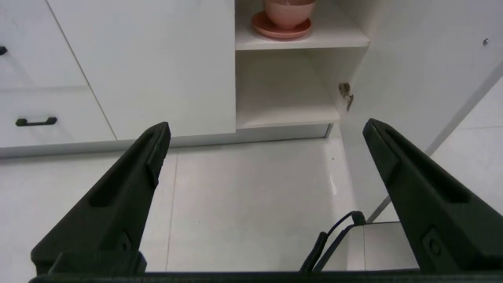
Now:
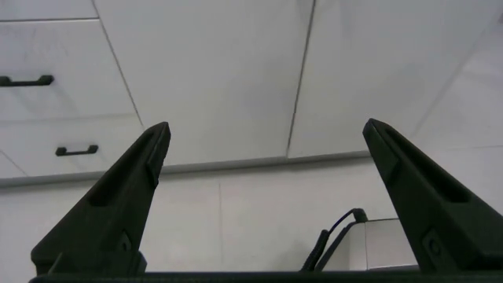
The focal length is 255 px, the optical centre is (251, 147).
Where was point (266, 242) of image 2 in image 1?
[211, 210]
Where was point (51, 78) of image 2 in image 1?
[4, 49]
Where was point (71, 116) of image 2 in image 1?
[28, 87]
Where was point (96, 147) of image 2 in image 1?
[55, 119]
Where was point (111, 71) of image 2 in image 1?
[59, 45]
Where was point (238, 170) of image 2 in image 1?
[195, 148]
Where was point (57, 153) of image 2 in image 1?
[18, 124]
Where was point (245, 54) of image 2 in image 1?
[179, 31]
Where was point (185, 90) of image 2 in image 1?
[129, 65]
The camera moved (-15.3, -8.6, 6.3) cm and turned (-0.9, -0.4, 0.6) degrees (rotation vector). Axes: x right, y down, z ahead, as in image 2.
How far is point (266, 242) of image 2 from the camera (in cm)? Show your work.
Same point in image 1: (211, 210)
Lens distortion: small
With the camera's turn undone = (211, 210) rotated by (0.9, 0.4, -0.6) degrees = (214, 206)
Disparity in x = 214 - 266 = -52 px
Pixels from centre = 214 - 251 = -37 px
Depth = (focal length × move right - pixels from centre × move ahead) / disparity = (255 × (-15.3) - (-37) × 6.3) / (-52) = (-3901.5 - (-233.1)) / (-52) = -3668.4 / (-52) = 70.5 cm
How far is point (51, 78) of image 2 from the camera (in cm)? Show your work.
Same point in image 1: (4, 49)
Lens distortion: too large to triangulate
Depth ≈ 49.8 cm
